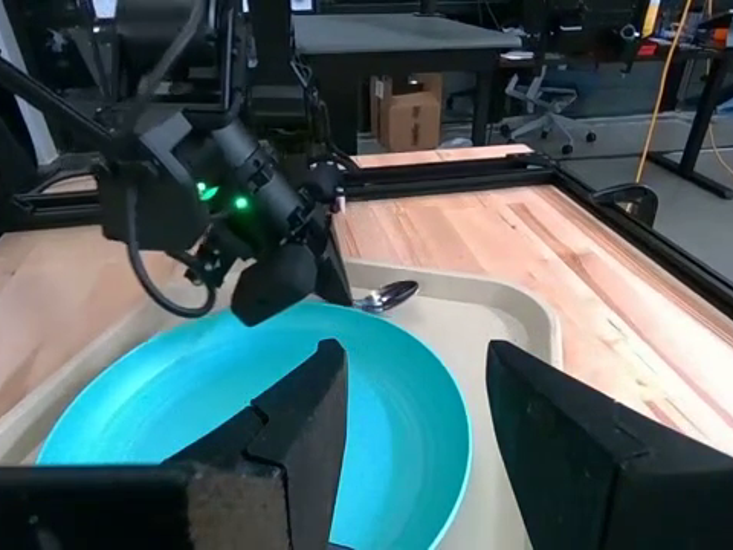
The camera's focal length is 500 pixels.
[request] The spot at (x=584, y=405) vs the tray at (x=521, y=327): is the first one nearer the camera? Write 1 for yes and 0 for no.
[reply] 1
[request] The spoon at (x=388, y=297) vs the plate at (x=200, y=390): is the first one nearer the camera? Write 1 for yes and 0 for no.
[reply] 0
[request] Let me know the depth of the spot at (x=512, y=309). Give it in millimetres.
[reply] 433 mm
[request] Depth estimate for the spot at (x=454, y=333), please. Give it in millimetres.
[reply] 419 mm
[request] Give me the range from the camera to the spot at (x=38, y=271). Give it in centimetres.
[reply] 53 cm
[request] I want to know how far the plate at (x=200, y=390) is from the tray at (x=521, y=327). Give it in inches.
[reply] 10 in
